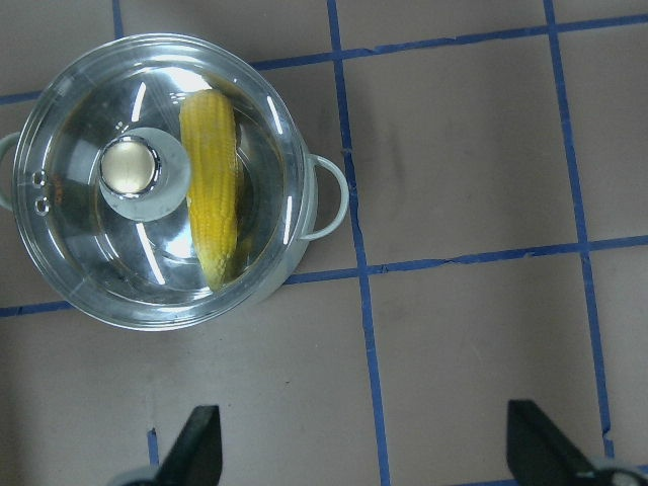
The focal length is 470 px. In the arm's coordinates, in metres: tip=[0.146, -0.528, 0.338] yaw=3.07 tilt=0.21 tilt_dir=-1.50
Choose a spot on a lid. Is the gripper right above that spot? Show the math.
Lid: pixel (108, 161)
Going straight down, the gripper lands at: (351, 330)
Gap right in the picture ~ -0.162 m
Gap up in the picture ~ 0.134 m
Picture right, in the arm's axes = (cos(yaw), sin(yaw)) = (cos(3.07), sin(3.07)) = (-0.997, 0.072)
Picture up, in the arm's axes = (-sin(yaw), cos(yaw)) = (-0.072, -0.997)
Move = gap right * picture right + gap up * picture up = -0.162 * (-0.997, 0.072) + 0.134 * (-0.072, -0.997) = (0.152, -0.145) m
Target = tip + move = (0.146, -0.528) + (0.152, -0.145) = (0.298, -0.673) m
Distance to move = sqrt(0.152**2 + (-0.145)**2) = 0.210 m
Lined up (within 0.02 m)? 0.210 >= 0.02, so no
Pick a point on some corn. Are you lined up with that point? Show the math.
Corn: pixel (208, 132)
Going straight down, the gripper lands at: (351, 330)
Gap right in the picture ~ -0.121 m
Gap up in the picture ~ 0.184 m
Picture right, in the arm's axes = (cos(yaw), sin(yaw)) = (cos(3.07), sin(3.07)) = (-0.997, 0.072)
Picture up, in the arm's axes = (-sin(yaw), cos(yaw)) = (-0.072, -0.997)
Move = gap right * picture right + gap up * picture up = -0.121 * (-0.997, 0.072) + 0.184 * (-0.072, -0.997) = (0.107, -0.192) m
Target = tip + move = (0.146, -0.528) + (0.107, -0.192) = (0.253, -0.720) m
Distance to move = sqrt(0.107**2 + (-0.192)**2) = 0.220 m
Lined up (within 0.02 m)? 0.220 >= 0.02, so no
